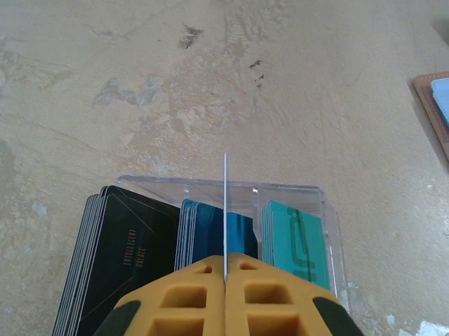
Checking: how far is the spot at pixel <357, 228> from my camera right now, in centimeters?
16.9 cm
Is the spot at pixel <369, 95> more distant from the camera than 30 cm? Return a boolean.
false
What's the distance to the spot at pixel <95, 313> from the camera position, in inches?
3.8 in
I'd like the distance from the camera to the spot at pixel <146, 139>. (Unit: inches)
8.6 in
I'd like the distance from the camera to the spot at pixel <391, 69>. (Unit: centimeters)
21.8 cm
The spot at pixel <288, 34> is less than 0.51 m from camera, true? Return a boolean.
true
